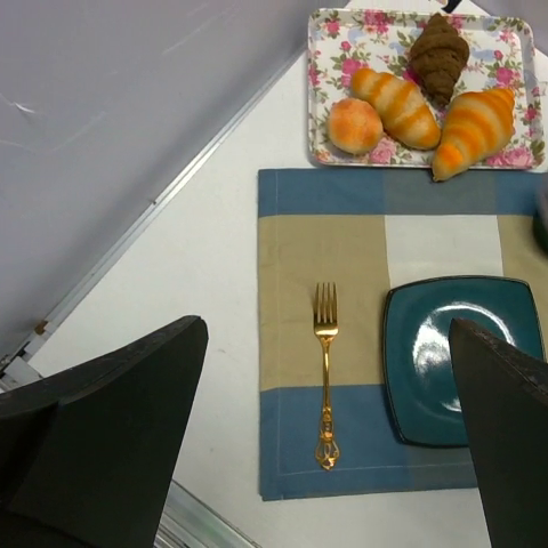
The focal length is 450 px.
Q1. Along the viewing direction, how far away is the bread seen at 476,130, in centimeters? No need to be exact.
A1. 52 centimeters.

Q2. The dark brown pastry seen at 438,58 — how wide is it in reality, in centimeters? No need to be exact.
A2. 7 centimeters.

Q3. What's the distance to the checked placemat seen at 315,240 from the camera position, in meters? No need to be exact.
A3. 0.52 meters.

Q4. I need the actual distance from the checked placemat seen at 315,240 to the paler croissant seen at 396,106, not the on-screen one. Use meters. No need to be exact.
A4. 0.18 meters.

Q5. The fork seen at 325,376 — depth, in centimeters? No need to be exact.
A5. 50 centimeters.

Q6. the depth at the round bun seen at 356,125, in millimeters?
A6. 516 millimeters.

